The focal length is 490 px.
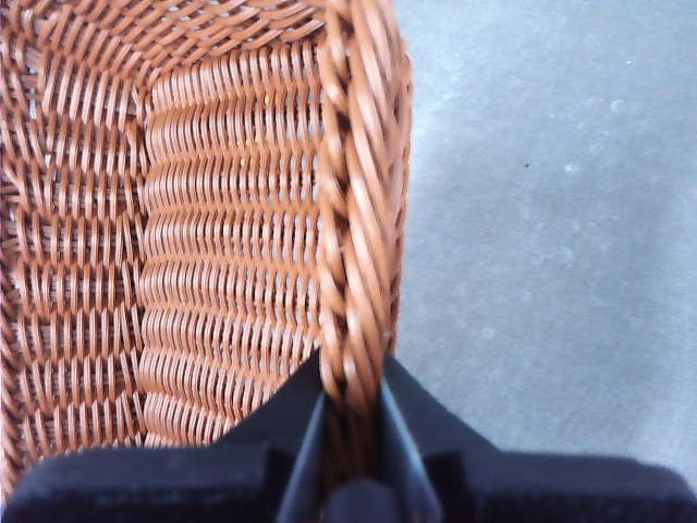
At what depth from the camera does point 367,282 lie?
0.103 m

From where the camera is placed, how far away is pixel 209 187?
0.219 m

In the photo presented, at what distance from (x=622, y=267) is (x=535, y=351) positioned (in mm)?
107

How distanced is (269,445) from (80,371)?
0.196 m

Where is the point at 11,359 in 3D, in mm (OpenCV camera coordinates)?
(-151, 43, 214)

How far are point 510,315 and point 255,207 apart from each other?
29.8 centimetres

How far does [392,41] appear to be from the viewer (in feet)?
0.346

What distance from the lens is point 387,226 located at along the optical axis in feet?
0.347

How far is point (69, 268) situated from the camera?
23.2 cm

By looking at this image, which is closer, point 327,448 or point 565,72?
point 327,448

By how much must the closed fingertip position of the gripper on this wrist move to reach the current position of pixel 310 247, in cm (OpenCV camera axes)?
(-1.8, -3.4, 6.0)

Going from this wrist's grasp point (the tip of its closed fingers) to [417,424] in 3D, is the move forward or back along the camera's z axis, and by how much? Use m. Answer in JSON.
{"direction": "back", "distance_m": 0.035}

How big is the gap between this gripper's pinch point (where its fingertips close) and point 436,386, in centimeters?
31.6

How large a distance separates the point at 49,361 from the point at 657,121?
1.741 ft

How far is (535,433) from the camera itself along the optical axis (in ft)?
1.285

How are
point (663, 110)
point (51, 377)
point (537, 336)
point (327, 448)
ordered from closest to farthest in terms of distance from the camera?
point (327, 448), point (51, 377), point (537, 336), point (663, 110)

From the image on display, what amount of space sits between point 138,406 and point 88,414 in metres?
0.022

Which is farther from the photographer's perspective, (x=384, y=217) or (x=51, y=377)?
(x=51, y=377)

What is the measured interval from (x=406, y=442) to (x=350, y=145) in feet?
0.201

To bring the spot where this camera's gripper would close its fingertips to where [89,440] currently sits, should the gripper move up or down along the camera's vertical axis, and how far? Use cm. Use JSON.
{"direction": "down", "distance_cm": 5.5}

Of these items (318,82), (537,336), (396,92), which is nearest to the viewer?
(396,92)

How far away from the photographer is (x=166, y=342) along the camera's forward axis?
0.229 meters

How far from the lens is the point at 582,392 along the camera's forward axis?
1.298 feet

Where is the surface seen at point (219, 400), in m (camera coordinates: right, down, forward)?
(-0.058, 0.059, 0.208)

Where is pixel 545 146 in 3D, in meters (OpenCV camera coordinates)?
(0.187, -0.113, 0.492)

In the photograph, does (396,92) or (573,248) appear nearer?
(396,92)

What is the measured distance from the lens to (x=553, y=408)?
0.396 m
